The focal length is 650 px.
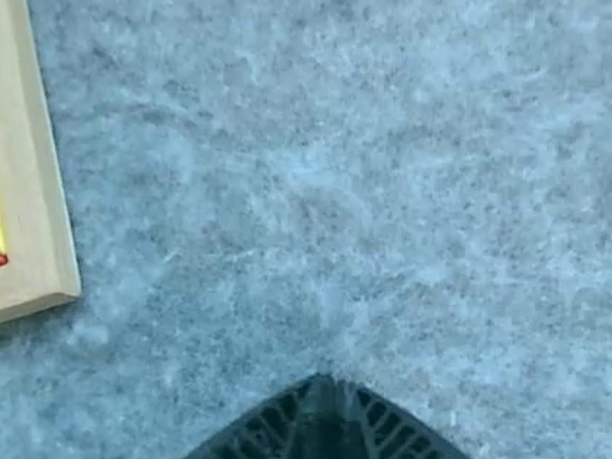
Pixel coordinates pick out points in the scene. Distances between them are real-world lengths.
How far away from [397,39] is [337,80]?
1.6cm

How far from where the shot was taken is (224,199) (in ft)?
0.491

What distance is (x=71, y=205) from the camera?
0.518ft

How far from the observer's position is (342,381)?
0.440 feet

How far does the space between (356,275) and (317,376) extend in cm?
2.3

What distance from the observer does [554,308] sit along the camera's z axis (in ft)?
0.421

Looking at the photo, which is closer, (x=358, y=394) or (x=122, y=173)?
(x=358, y=394)

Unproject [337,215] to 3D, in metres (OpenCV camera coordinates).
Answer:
(0.007, -0.003, 0.143)

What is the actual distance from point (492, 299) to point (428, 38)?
2.36 inches

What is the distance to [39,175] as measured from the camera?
152mm

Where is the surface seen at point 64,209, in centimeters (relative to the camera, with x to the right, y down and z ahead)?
(-5.3, -0.4, 15.4)

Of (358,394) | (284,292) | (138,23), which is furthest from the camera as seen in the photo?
(138,23)

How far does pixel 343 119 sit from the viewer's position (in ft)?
0.482

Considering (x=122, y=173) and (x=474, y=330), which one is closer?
(x=474, y=330)

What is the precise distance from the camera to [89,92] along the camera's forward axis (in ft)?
0.534

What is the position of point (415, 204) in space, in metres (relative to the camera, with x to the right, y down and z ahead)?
(0.023, -0.006, 0.139)

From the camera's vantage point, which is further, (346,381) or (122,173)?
(122,173)

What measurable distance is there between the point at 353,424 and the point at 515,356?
3.9 centimetres

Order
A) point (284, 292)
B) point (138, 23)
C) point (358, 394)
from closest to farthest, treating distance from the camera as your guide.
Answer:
point (358, 394) < point (284, 292) < point (138, 23)

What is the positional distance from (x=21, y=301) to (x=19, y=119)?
0.133 ft

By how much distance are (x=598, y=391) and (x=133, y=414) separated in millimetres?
97

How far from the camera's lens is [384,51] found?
148 mm

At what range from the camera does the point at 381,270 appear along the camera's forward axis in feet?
0.452
